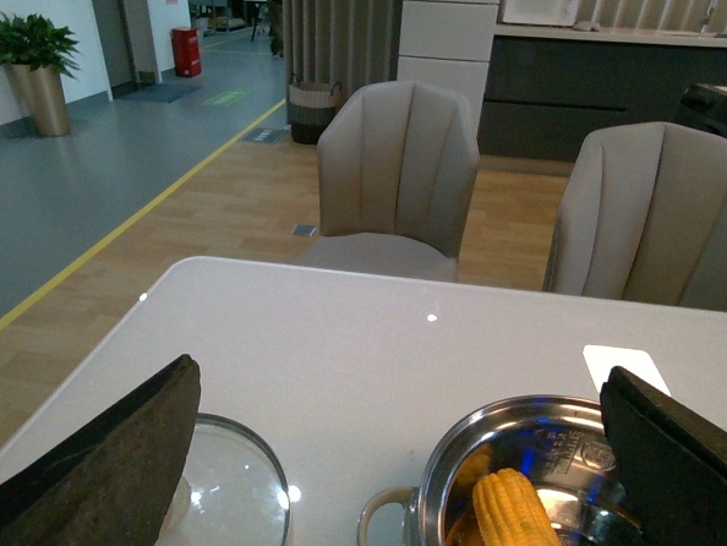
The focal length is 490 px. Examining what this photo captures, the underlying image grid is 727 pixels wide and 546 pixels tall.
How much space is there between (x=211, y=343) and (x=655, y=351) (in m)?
0.613

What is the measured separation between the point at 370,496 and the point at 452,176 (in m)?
1.038

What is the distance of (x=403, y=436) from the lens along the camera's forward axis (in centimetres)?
53.4

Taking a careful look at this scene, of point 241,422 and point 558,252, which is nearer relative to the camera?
point 241,422

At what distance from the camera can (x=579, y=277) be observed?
115.2cm

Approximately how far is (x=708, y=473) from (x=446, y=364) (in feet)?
1.902

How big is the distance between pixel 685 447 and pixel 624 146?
45.41 inches

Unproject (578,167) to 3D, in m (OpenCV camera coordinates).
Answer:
(0.476, -0.235, 1.088)

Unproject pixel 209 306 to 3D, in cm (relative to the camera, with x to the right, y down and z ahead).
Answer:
(-23.2, 5.1, 73.5)

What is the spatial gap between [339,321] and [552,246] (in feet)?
2.136

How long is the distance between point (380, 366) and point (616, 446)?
547 millimetres

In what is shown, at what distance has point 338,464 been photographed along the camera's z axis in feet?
1.635

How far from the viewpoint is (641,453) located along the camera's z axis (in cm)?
8.7

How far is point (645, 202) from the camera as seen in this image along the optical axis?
110.1 centimetres

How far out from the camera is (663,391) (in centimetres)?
61.5

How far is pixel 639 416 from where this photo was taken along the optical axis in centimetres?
8.8

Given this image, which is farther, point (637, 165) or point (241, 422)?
point (637, 165)

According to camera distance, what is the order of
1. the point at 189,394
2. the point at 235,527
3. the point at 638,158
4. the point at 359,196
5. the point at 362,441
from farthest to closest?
the point at 359,196, the point at 638,158, the point at 362,441, the point at 235,527, the point at 189,394

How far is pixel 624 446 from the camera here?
9.2 cm

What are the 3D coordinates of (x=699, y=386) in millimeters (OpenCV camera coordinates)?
(428, 144, 624)

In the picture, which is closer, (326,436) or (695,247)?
(326,436)

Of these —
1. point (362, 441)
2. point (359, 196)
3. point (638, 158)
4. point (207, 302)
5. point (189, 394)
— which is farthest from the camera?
point (359, 196)

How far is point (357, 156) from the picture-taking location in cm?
144.3
